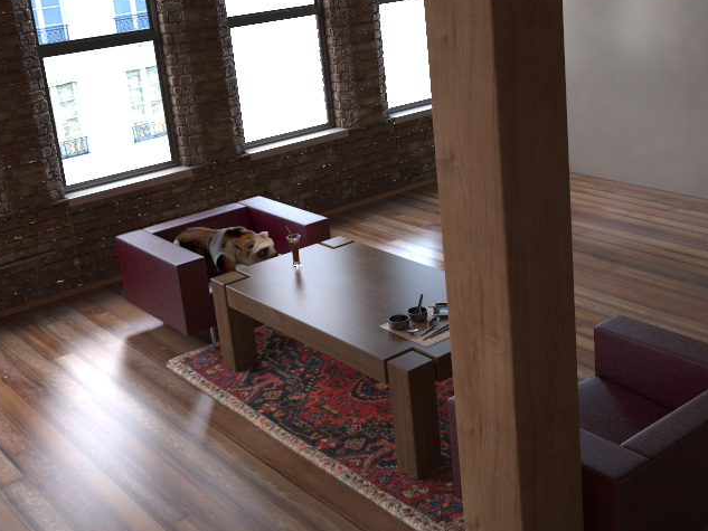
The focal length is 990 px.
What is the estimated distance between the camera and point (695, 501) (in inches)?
142

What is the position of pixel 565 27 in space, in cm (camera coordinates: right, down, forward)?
(186, -209, 849)

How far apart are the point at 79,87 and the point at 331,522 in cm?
410

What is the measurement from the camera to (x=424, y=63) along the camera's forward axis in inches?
352

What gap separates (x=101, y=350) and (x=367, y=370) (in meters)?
2.34

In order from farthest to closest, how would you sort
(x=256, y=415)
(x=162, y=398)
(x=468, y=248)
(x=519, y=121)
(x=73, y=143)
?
1. (x=73, y=143)
2. (x=162, y=398)
3. (x=256, y=415)
4. (x=468, y=248)
5. (x=519, y=121)

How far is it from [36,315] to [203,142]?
174 cm

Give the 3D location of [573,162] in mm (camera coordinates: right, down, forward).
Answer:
(2001, -936, 8894)

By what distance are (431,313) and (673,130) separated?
399 cm

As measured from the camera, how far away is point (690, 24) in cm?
745

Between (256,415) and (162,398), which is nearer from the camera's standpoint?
(256,415)

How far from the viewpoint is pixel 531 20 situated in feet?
9.02

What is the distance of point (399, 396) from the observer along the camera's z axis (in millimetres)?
4419

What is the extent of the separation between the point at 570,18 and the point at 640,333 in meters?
4.83

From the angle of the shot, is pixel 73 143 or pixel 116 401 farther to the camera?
pixel 73 143

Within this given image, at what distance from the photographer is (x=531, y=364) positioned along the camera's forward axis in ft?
10.1

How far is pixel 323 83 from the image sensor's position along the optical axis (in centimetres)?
833

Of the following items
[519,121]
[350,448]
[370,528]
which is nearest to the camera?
[519,121]

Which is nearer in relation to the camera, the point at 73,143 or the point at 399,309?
the point at 399,309

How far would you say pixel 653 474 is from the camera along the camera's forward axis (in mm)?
3413

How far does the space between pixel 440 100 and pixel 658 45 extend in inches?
215

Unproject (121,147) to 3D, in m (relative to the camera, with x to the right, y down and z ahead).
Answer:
(-1.71, -0.88, 7.41)

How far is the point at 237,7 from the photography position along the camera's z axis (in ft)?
25.3
